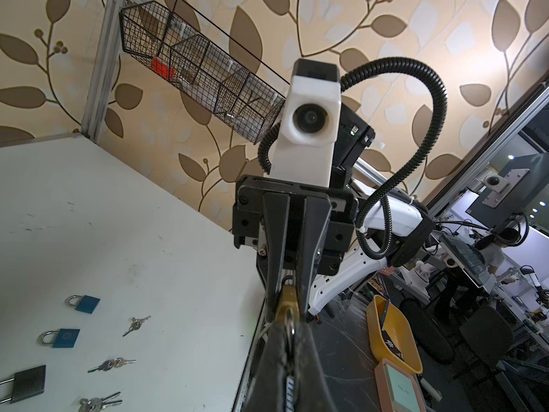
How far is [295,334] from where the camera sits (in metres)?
0.083

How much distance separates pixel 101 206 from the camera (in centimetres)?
59.5

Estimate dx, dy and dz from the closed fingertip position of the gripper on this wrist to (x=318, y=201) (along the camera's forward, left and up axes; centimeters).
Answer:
(6.6, -2.5, 5.4)

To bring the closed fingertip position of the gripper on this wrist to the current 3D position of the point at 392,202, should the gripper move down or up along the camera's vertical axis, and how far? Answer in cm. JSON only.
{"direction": "up", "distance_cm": 5.7}

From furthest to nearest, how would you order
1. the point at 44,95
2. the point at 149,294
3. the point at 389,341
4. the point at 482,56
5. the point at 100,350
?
the point at 389,341 > the point at 44,95 > the point at 482,56 > the point at 149,294 > the point at 100,350

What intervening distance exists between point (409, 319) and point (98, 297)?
4.446ft

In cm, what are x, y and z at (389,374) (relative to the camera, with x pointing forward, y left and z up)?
(61.5, -32.2, -43.9)

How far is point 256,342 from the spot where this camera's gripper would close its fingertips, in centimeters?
50.2

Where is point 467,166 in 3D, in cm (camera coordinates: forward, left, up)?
(60.6, -54.5, 10.5)

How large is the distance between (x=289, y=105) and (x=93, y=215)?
2.001 ft

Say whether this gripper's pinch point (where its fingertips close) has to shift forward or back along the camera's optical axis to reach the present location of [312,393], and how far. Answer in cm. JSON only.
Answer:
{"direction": "back", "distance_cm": 3.4}

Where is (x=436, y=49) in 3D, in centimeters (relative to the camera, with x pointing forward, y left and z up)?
(54.6, -40.9, 36.9)

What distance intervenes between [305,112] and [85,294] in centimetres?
50.7

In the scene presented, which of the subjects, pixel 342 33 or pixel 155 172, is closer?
pixel 342 33

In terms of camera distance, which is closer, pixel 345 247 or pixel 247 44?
pixel 345 247

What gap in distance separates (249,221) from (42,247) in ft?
1.621

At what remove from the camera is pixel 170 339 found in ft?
1.485

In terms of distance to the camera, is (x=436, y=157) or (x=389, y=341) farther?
(x=389, y=341)

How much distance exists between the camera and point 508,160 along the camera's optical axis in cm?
62.8

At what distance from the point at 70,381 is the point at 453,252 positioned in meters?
0.829

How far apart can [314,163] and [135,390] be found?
0.437m

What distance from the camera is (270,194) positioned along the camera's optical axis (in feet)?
0.540

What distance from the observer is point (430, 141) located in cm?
17.2

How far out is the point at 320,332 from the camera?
651 mm

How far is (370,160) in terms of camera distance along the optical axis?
2.198 feet

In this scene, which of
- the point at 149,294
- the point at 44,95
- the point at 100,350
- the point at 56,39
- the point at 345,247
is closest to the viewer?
the point at 345,247

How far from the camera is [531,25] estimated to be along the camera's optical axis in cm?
49.1
